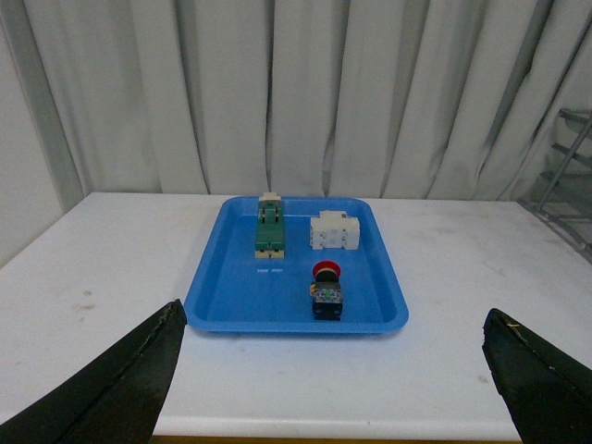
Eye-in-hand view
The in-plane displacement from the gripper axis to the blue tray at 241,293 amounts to 8.1 cm left and 25.5 cm down.
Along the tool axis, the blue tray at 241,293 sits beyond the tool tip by 30.7 cm.
